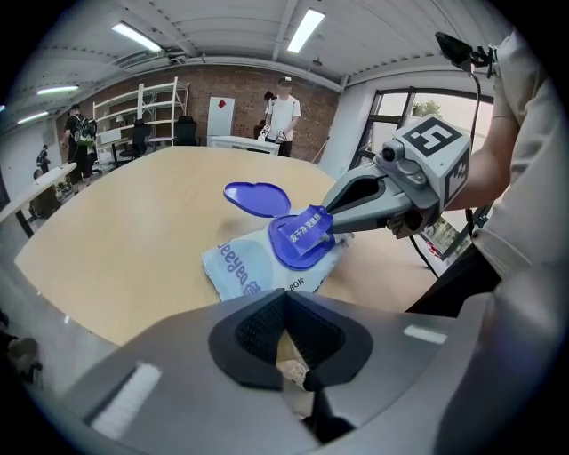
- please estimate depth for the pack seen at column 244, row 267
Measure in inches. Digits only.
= 5.1
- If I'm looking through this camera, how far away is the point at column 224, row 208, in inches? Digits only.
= 10.2
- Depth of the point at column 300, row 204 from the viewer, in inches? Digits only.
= 13.5
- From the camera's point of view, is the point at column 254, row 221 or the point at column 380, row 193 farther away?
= point at column 254, row 221
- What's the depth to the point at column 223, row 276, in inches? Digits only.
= 5.2
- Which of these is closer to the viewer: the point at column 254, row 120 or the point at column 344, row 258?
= point at column 344, row 258
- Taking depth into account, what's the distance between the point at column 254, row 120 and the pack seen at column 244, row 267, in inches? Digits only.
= 159.3
